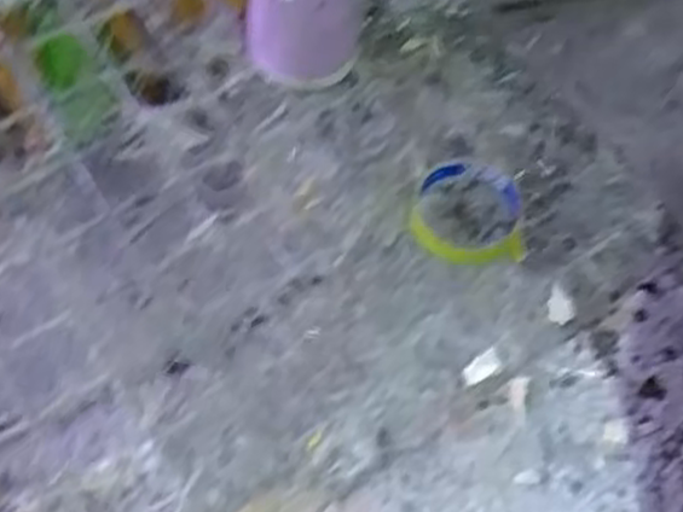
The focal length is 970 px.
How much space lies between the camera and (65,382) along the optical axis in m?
0.67

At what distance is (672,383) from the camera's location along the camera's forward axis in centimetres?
65.5

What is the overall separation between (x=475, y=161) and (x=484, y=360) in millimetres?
166

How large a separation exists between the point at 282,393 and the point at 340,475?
0.07 m

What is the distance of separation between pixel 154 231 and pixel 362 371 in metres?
0.19

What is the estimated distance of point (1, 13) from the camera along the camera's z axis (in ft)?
2.57

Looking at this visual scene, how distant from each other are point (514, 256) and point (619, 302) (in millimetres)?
83

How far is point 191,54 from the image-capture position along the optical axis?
0.78 meters

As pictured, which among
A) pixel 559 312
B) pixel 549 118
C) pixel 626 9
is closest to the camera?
pixel 559 312

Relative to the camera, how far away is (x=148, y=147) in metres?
0.76

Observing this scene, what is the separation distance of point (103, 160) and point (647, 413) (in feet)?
1.44

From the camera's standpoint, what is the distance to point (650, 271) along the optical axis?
69.3 centimetres

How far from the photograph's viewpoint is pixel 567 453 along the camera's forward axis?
0.64m

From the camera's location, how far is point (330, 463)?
25.19 inches

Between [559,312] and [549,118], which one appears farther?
[549,118]

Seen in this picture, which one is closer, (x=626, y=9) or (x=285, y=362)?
(x=285, y=362)

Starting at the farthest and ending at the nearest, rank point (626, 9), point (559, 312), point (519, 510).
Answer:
point (626, 9), point (559, 312), point (519, 510)

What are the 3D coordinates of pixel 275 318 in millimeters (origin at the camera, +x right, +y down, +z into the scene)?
(-46, 44, 701)

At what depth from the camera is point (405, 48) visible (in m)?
0.79

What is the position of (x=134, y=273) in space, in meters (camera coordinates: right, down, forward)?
(-0.144, 0.012, 0.711)

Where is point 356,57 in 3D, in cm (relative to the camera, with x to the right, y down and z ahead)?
(1.2, -16.2, 78.7)

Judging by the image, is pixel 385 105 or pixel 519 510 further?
pixel 385 105

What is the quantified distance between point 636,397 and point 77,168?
17.08 inches
